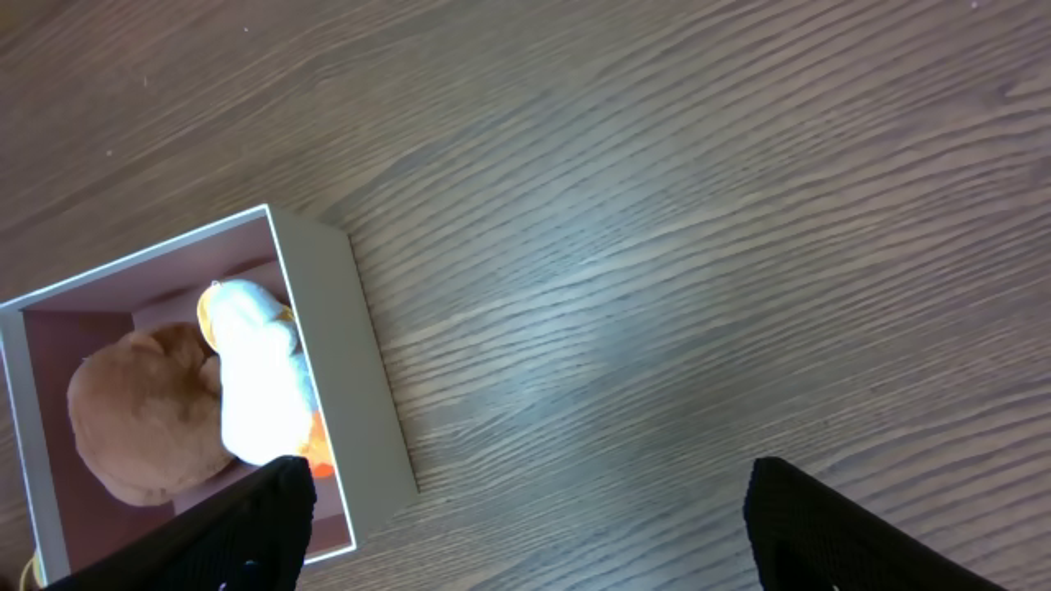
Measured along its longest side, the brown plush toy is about 108 millimetres.
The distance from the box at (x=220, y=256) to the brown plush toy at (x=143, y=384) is 90 millimetres.
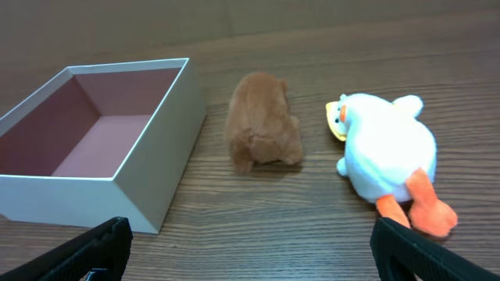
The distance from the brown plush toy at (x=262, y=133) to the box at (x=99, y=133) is 277 millimetres.
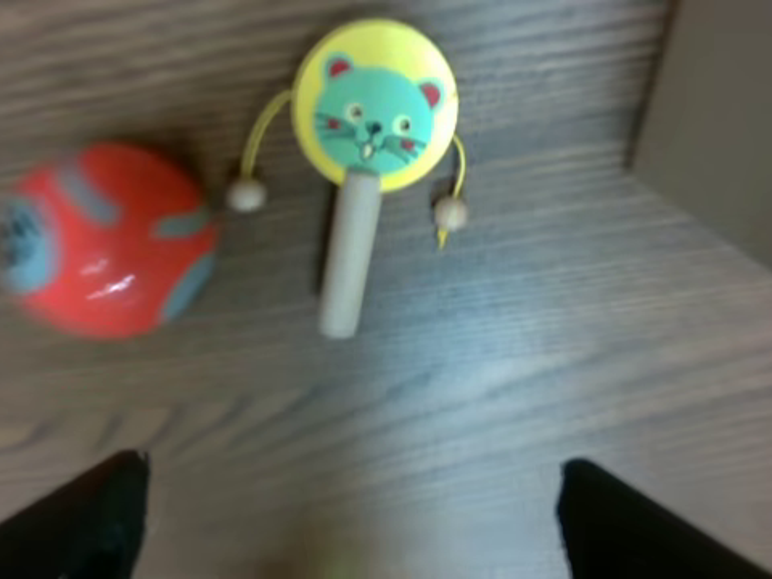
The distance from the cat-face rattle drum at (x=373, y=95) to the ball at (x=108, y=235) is 85 millimetres.
